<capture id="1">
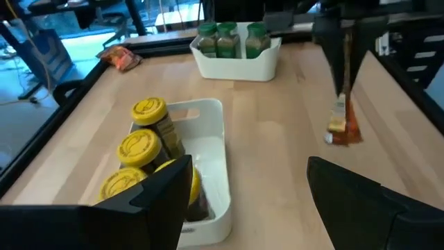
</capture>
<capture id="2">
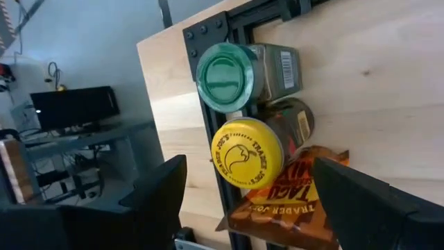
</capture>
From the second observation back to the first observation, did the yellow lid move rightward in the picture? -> No
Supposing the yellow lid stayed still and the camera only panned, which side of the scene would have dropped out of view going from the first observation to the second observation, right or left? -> Right
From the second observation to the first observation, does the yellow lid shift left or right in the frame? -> Left
